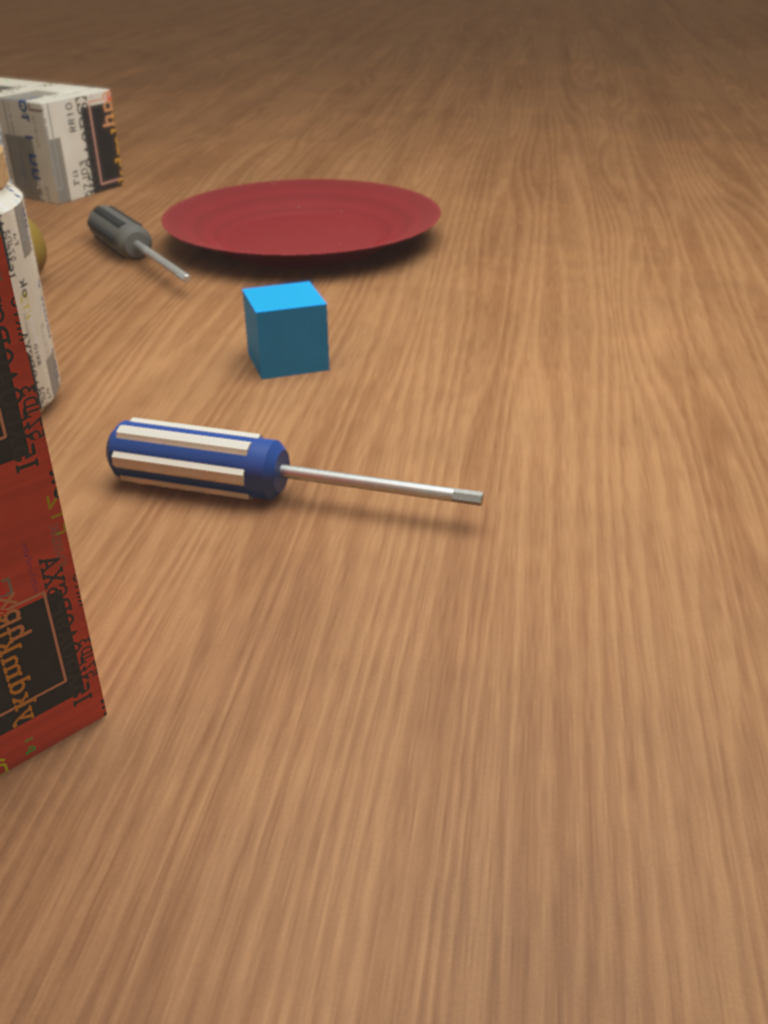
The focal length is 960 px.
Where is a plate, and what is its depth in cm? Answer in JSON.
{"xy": [301, 220], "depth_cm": 64.2}
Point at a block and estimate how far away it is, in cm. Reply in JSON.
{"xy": [286, 330], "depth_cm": 42.7}
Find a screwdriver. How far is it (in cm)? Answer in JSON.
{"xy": [234, 464], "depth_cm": 33.5}
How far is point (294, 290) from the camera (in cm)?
44.2
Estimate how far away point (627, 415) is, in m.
0.40
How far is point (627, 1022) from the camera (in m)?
0.18
